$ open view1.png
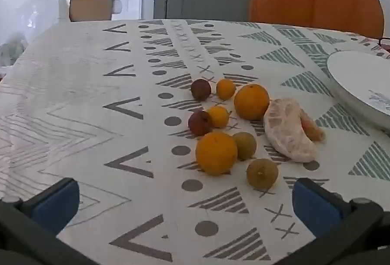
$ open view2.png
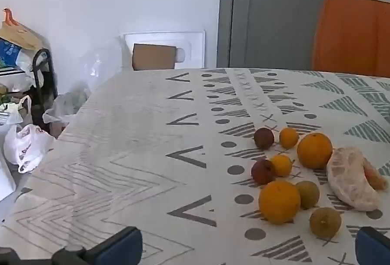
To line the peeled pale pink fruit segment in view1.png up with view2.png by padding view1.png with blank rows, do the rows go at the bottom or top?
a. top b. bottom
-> a. top
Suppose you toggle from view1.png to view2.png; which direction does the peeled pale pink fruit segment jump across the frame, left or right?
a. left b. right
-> b. right
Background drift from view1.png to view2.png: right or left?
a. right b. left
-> a. right
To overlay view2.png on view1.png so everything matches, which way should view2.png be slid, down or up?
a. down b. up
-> b. up
